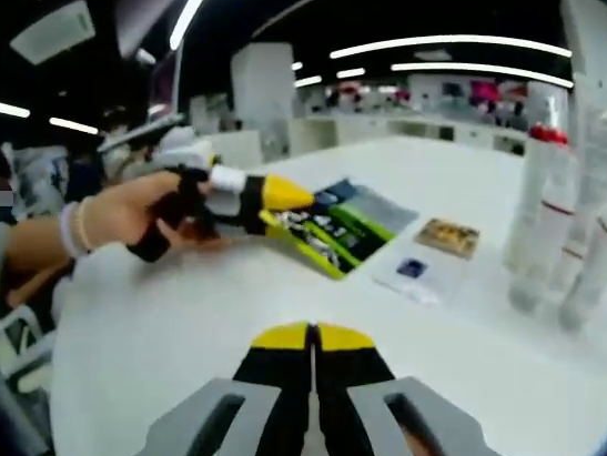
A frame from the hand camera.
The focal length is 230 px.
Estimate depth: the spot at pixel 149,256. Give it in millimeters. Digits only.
209
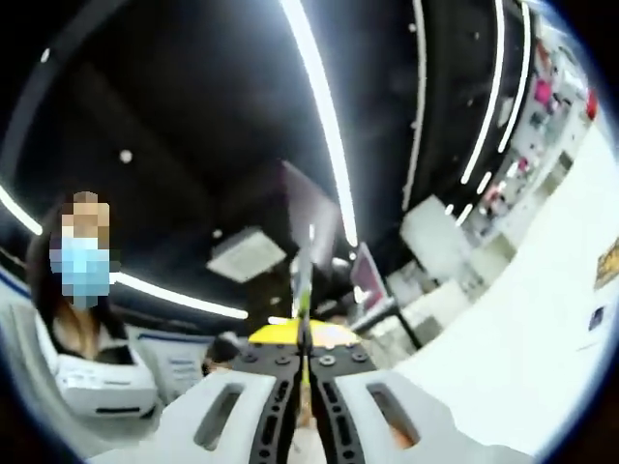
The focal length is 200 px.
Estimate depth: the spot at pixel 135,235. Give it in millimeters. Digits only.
1972
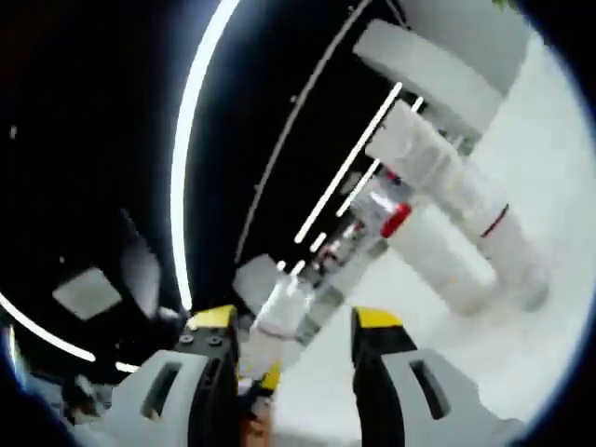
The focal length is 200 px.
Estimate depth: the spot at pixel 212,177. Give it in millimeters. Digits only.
2581
